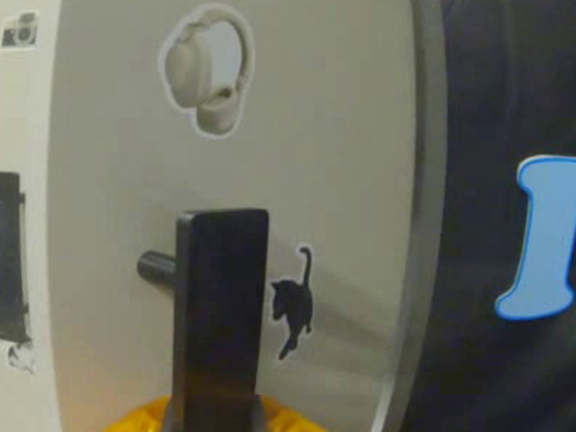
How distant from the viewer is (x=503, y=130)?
668 millimetres

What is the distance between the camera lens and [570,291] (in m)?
0.695

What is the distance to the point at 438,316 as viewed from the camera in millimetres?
740

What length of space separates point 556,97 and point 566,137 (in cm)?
7.5

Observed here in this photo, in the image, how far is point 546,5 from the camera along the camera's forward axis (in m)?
0.613

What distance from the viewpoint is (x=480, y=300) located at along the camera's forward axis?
726 mm

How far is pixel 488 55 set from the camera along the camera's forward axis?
0.650 metres

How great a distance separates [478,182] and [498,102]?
0.146 metres

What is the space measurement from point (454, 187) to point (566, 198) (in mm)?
205

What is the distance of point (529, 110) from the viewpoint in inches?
25.76

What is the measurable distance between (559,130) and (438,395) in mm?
560

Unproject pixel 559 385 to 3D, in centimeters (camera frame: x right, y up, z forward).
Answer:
(54.2, -36.4, 72.9)

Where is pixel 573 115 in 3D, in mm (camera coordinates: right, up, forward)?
(480, 180, 641)

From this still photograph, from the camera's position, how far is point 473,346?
742 mm
